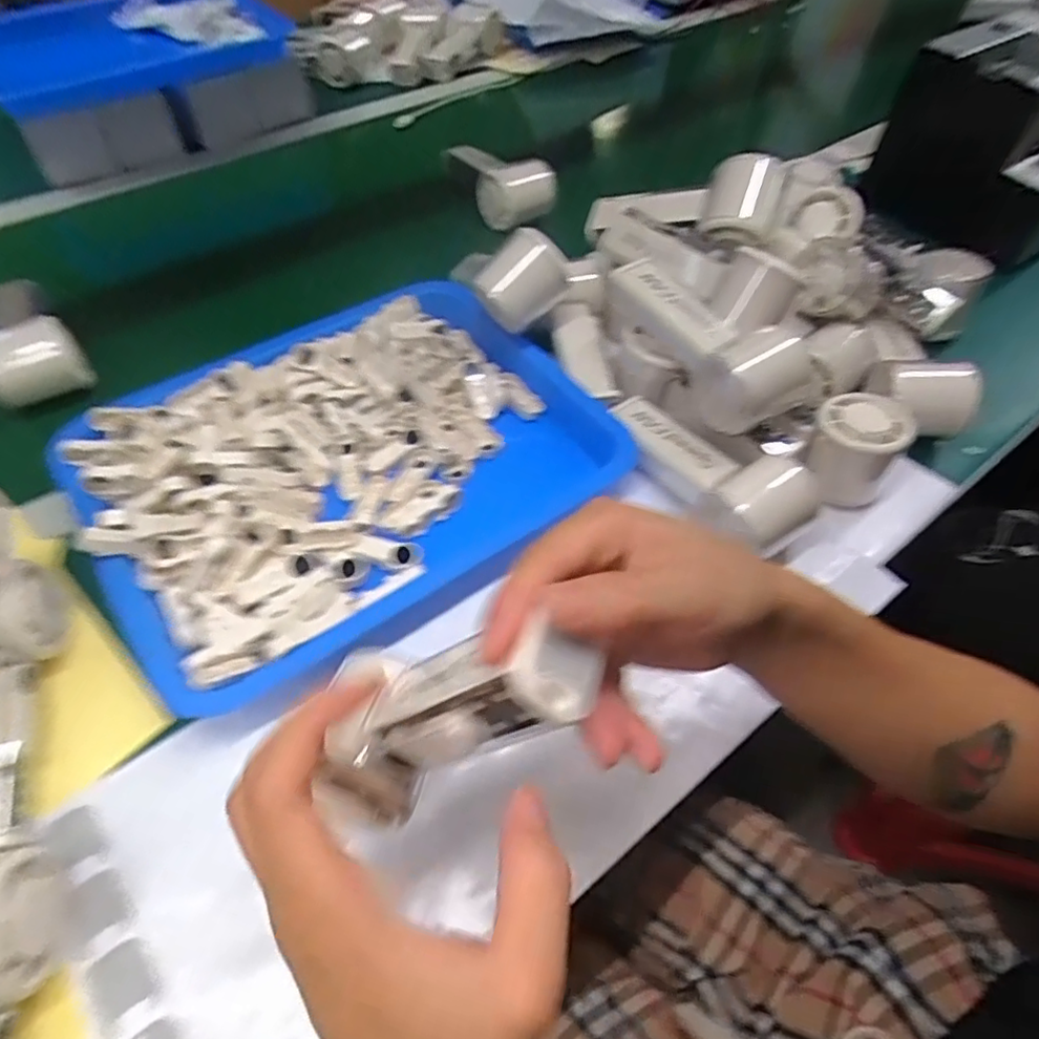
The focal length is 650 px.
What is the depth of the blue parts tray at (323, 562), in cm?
44.8
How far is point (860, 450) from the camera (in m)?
0.424
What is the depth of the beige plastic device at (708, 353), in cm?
46.2
